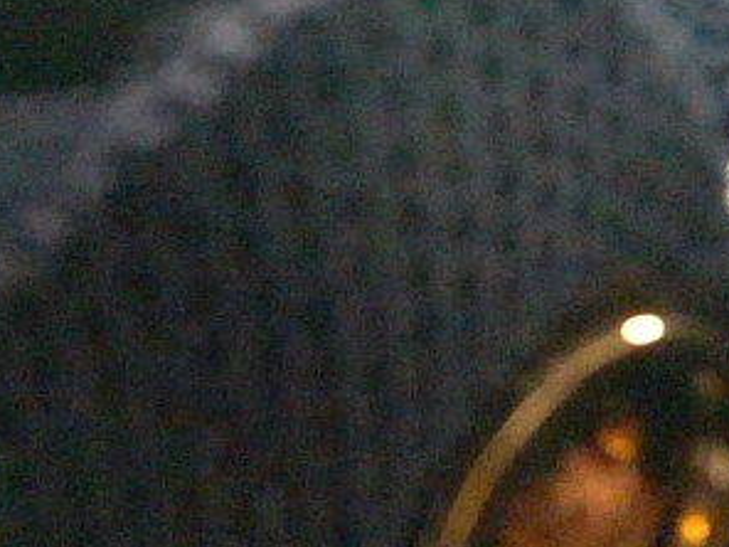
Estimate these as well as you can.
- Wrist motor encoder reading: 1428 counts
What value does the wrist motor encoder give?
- 1428 counts
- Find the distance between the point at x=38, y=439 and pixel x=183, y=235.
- 1.3 centimetres
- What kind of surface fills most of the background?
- A dark grey, textured surface
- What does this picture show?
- A blurry, dim close-up of a dark, textured grey surface, with part of a curved, shiny rim and warm orange glints in the lower right corner.
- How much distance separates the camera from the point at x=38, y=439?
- 5.0 centimetres
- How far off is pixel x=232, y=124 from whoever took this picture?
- 5.3 centimetres
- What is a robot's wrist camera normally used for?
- Seeing what the gripper is near
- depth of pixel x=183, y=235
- 5.2 centimetres
